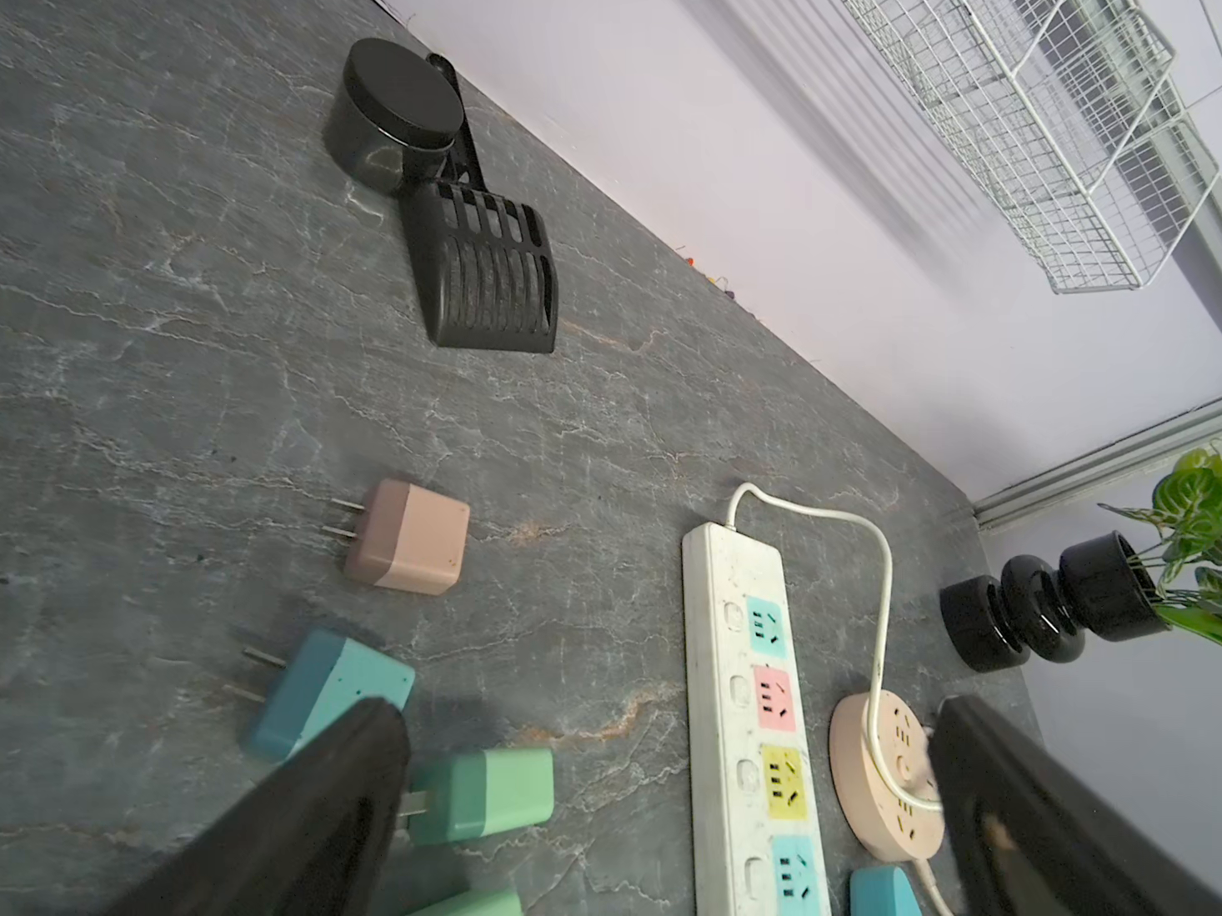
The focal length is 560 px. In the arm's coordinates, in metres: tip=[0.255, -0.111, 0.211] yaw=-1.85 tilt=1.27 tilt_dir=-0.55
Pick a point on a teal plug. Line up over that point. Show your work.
Teal plug: pixel (338, 671)
Going straight down, the gripper lands at: (315, 827)
Gap right in the image ≈ -0.014 m (measured in the arm's xy plane; from this camera angle, the point appears right of the landing spot)
Gap up in the image ≈ 0.043 m
Image right, in the arm's axes = (cos(yaw), sin(yaw)) = (cos(-1.85), sin(-1.85)) = (-0.276, -0.961)
Image up, in the arm's axes = (-sin(yaw), cos(yaw)) = (0.961, -0.276)
Move = gap right × image right + gap up × image up = -0.014 × (-0.276, -0.961) + 0.043 × (0.961, -0.276) = (0.045, 0.002) m
Target = tip + move = (0.255, -0.111) + (0.045, 0.002) = (0.300, -0.109) m
Distance to move = √(0.045² + 0.002²) = 0.045 m
Already lined up (within 0.02 m)? 0.045 ≥ 0.02, so no
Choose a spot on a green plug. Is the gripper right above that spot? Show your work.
Green plug: pixel (482, 793)
Going straight down, the gripper lands at: (315, 827)
Gap right in the image ≈ 0.043 m
Gap up in the image ≈ 0.009 m
Image right, in the arm's axes = (cos(yaw), sin(yaw)) = (cos(-1.85), sin(-1.85)) = (-0.276, -0.961)
Image up, in the arm's axes = (-sin(yaw), cos(yaw)) = (0.961, -0.276)
Move = gap right × image right + gap up × image up = 0.043 × (-0.276, -0.961) + 0.009 × (0.961, -0.276) = (-0.003, -0.044) m
Target = tip + move = (0.255, -0.111) + (-0.003, -0.044) = (0.252, -0.155) m
Distance to move = √((-0.003)² + (-0.044)²) = 0.044 m
Lined up (within 0.02 m)? 0.044 ≥ 0.02, so no
